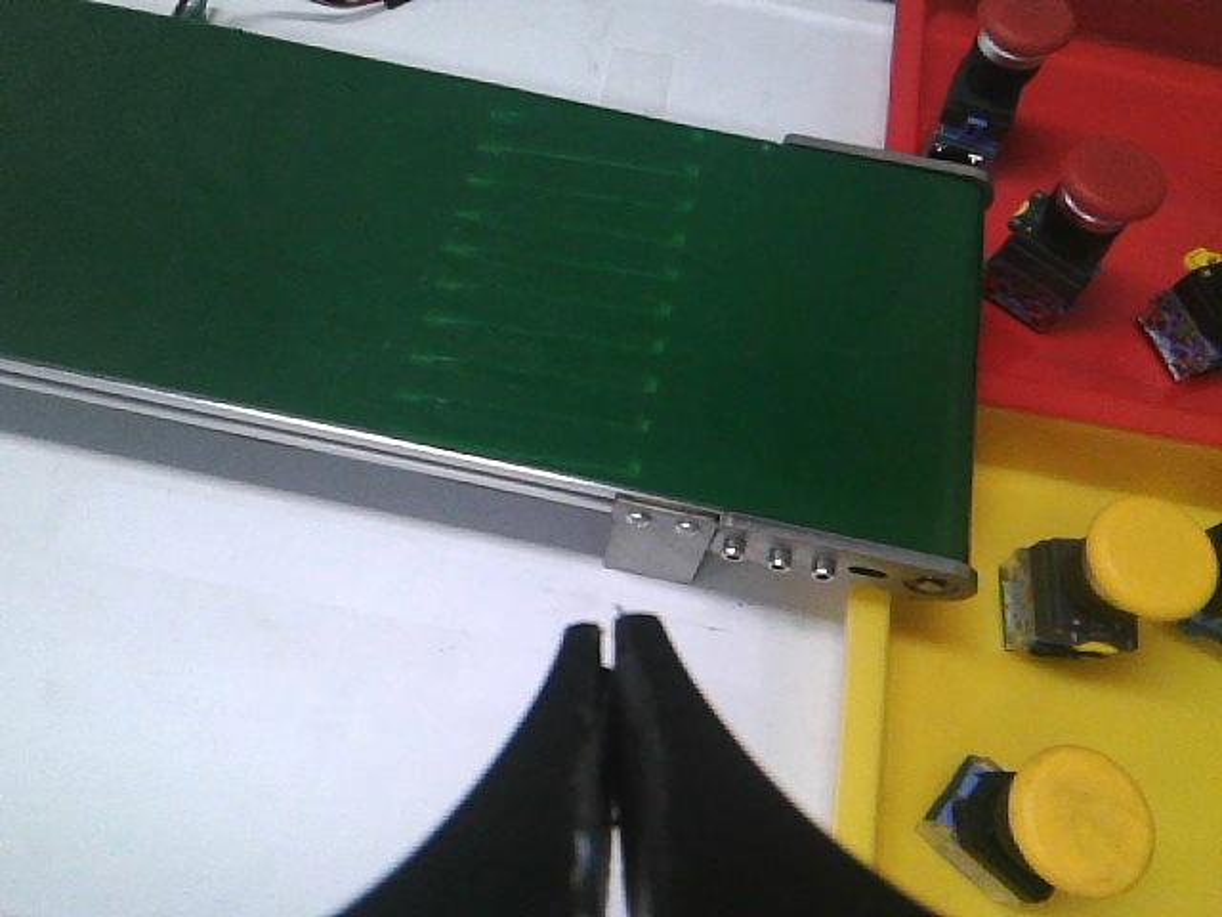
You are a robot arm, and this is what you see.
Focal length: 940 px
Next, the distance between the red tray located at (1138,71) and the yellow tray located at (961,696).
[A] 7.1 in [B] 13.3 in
B
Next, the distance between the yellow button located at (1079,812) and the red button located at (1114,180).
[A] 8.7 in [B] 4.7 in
A
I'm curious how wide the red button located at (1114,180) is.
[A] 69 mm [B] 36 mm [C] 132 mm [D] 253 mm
B
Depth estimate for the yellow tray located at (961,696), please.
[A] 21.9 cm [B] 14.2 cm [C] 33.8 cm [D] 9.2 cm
C
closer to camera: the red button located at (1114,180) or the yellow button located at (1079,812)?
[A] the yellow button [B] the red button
A
